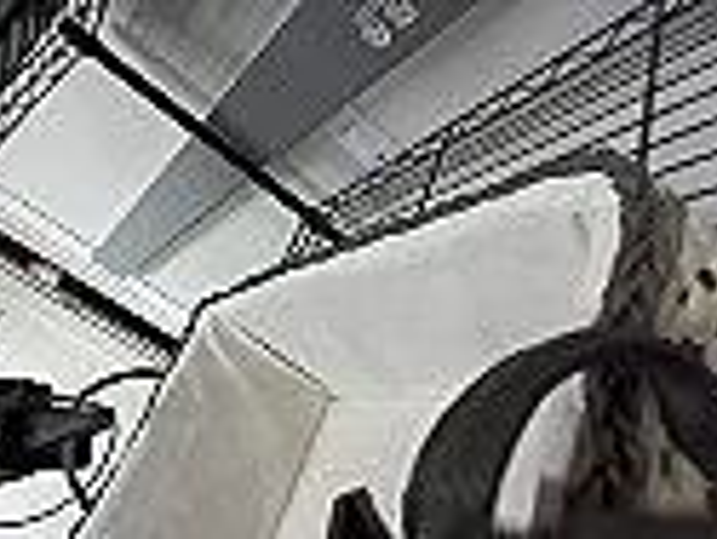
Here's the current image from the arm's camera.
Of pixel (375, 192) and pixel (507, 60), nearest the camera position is pixel (507, 60).
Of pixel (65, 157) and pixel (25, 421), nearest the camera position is pixel (25, 421).
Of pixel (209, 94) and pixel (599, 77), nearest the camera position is pixel (599, 77).
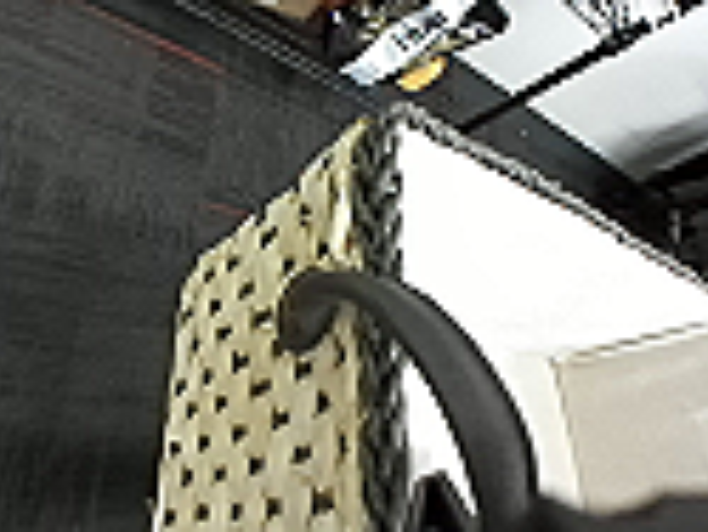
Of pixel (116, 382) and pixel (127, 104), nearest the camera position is pixel (116, 382).
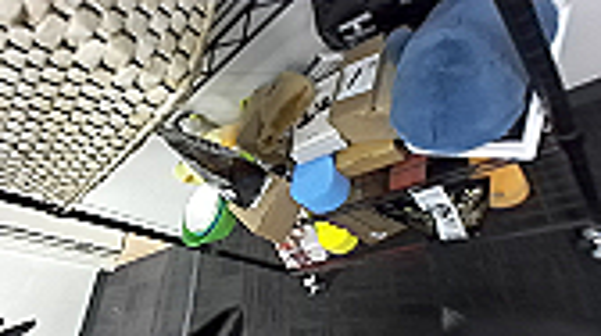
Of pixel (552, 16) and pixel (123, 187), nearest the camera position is pixel (552, 16).
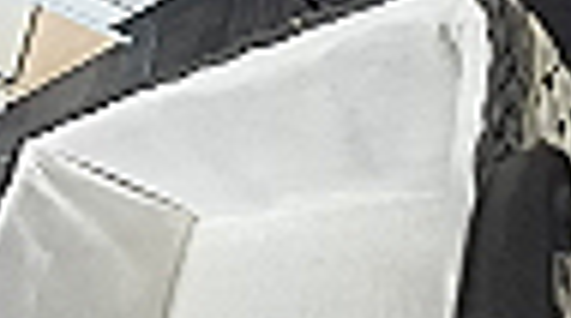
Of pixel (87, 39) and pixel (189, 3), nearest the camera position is pixel (189, 3).
